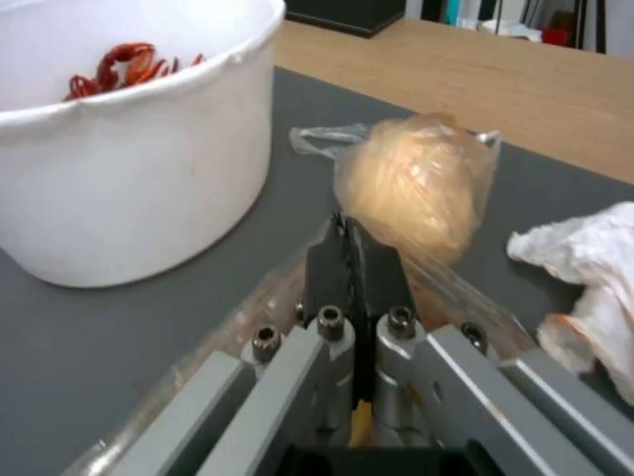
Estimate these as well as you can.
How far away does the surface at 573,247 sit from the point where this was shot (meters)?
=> Approximately 0.165 meters.
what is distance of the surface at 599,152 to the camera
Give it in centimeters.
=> Approximately 28.0 centimeters.
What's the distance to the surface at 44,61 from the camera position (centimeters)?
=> Approximately 26.2 centimeters.
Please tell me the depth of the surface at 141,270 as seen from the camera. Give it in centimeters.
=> Approximately 19.2 centimeters.
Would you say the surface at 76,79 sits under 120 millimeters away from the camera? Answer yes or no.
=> No.
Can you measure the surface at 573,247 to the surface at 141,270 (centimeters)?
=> Approximately 24.0 centimeters.
